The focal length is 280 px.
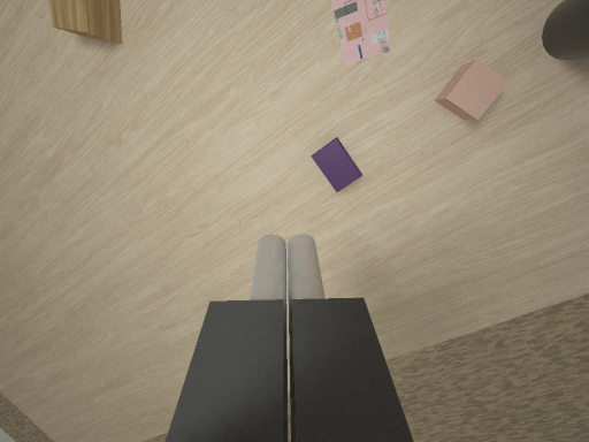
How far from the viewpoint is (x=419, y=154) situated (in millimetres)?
343

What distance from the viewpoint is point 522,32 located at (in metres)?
0.286

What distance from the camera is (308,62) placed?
33.1 cm

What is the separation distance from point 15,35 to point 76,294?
0.434 metres

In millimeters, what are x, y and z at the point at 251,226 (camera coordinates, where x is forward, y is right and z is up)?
(420, -66, -8)

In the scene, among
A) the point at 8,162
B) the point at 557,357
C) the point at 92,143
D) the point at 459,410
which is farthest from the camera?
the point at 459,410

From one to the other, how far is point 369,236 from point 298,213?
0.350 ft

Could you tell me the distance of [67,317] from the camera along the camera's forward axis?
57.0 cm

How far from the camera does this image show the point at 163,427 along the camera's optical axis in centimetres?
64.1

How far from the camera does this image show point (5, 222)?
511 millimetres

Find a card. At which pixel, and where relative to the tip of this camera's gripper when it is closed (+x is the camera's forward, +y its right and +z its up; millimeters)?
(361,29), offset (173, 79, 226)

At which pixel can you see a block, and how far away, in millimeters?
[337,165], 344 millimeters

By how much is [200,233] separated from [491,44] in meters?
0.441

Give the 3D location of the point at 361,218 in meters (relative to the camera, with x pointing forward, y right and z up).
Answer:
(0.384, 0.094, 0.004)

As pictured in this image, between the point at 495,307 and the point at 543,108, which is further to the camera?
the point at 495,307

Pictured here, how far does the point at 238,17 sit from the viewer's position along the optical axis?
328 mm

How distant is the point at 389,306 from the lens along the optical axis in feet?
1.392

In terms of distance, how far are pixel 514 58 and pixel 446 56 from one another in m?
0.068

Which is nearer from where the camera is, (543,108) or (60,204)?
(543,108)
